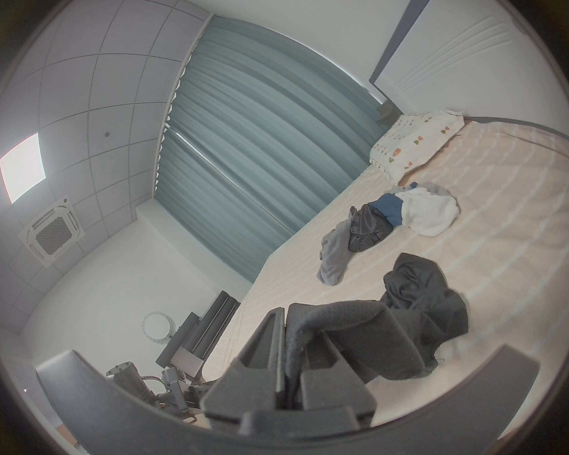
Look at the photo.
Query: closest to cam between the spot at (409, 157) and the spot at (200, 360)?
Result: the spot at (409, 157)
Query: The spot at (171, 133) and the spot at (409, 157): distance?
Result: approx. 276.7 centimetres
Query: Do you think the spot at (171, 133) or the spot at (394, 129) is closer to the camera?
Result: the spot at (394, 129)
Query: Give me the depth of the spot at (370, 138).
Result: approx. 123.1 centimetres
